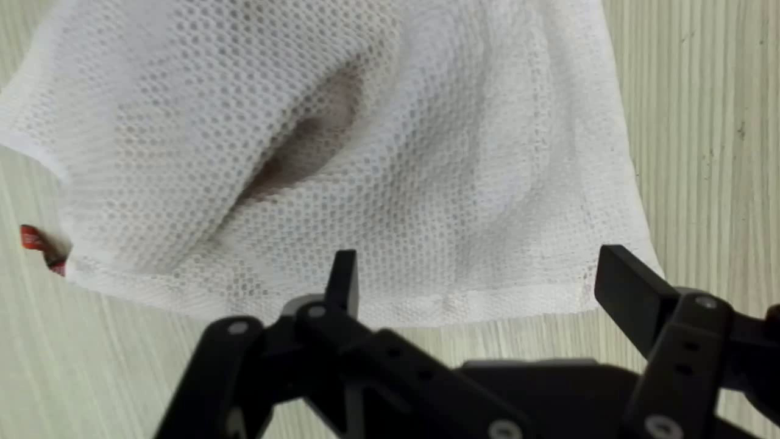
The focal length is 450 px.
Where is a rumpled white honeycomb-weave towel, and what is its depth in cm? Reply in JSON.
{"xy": [390, 177], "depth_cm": 21.4}
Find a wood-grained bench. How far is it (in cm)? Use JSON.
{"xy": [701, 153], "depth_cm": 25.9}
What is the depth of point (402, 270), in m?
0.253
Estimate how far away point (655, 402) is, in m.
0.074
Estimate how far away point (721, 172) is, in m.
0.262
